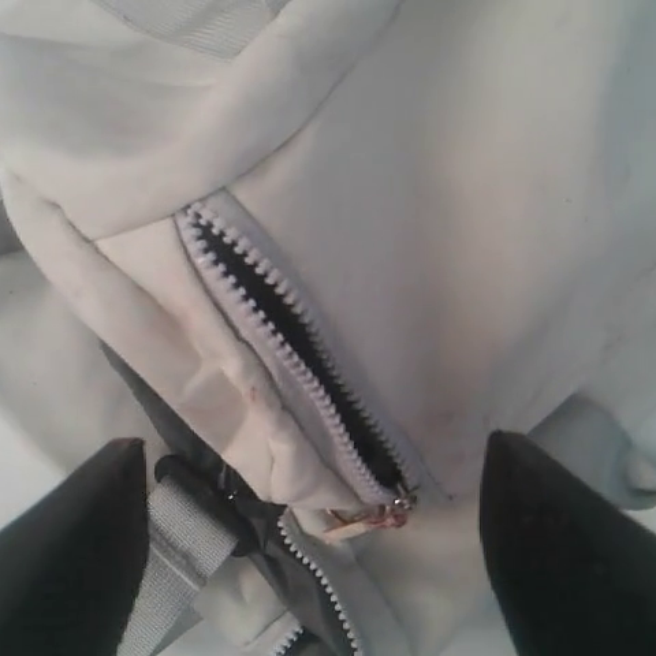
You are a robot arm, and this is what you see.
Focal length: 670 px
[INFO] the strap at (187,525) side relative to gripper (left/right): left
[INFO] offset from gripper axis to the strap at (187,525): 0.044 m left and 0.092 m down
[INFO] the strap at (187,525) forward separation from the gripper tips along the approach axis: 0.101 m
